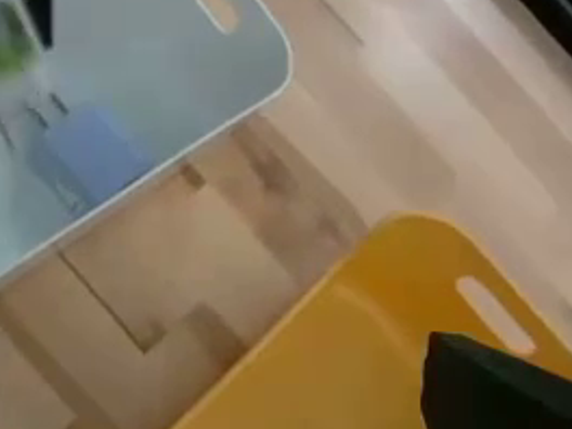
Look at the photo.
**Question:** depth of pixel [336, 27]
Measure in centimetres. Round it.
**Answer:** 45 centimetres

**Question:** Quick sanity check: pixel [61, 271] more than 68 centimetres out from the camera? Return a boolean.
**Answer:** False

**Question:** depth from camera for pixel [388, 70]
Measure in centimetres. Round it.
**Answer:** 46 centimetres

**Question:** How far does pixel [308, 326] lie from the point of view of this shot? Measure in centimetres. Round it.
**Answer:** 37 centimetres

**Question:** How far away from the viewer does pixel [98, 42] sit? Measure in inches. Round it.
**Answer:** 15 inches

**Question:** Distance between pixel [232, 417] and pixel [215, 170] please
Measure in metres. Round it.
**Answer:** 0.13 metres

